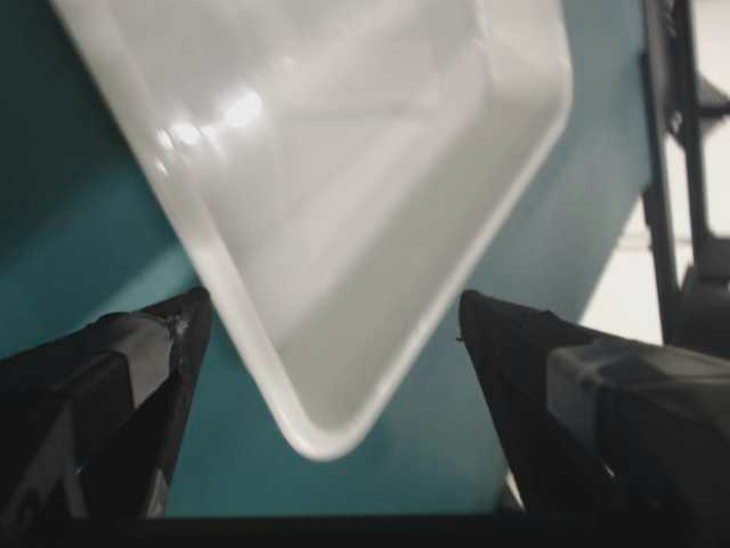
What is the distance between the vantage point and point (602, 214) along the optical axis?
62.2 centimetres

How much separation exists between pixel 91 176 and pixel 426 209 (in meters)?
0.187

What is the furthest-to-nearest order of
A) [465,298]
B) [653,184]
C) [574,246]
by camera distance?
[653,184] > [574,246] > [465,298]

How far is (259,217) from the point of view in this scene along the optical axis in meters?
0.284

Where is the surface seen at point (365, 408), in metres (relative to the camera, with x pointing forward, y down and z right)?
(0.271, 0.052, 0.005)

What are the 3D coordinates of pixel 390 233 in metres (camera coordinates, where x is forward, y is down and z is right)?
(0.351, -0.017, 0.019)

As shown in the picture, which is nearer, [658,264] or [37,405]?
[37,405]

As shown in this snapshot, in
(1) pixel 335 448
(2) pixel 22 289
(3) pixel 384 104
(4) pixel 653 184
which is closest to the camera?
(2) pixel 22 289

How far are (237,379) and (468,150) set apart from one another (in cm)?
19.5

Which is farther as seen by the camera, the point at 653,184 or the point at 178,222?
the point at 653,184

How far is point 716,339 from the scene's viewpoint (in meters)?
0.781

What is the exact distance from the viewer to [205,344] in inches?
6.24

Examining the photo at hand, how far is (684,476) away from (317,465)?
245mm

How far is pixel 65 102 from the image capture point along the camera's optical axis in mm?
211

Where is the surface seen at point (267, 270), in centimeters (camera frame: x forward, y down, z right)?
(28.9, 0.0, -3.3)

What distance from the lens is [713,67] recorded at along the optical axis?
1.196 metres

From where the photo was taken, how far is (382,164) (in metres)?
0.349

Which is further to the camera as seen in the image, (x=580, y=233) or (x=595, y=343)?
(x=580, y=233)

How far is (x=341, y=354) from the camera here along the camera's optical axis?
296mm

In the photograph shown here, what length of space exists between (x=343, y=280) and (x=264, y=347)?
0.101 meters

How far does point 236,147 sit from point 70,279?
0.085 meters

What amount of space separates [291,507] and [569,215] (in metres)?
0.347

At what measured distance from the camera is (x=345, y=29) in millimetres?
319
